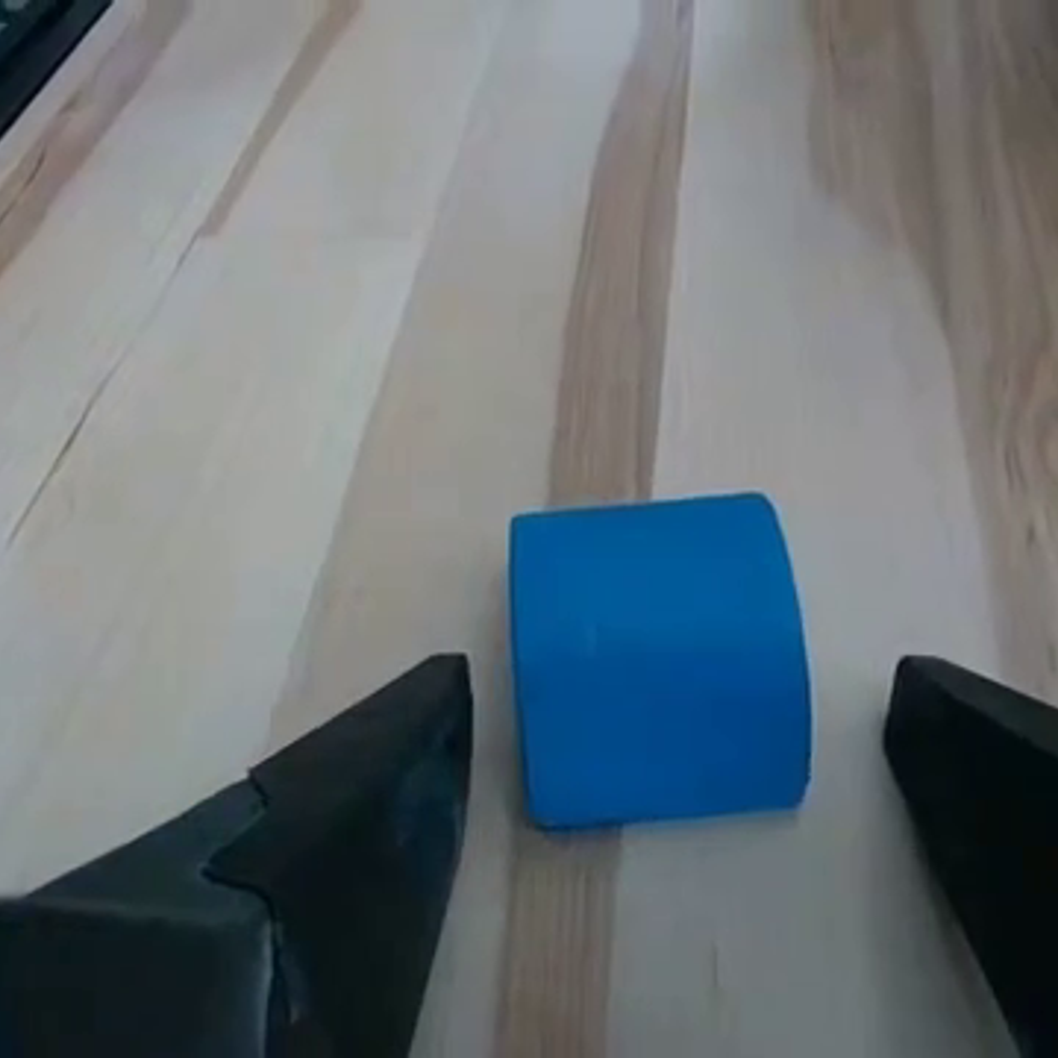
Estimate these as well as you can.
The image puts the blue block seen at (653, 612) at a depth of 87 millimetres.
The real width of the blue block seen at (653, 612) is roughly 26 millimetres.
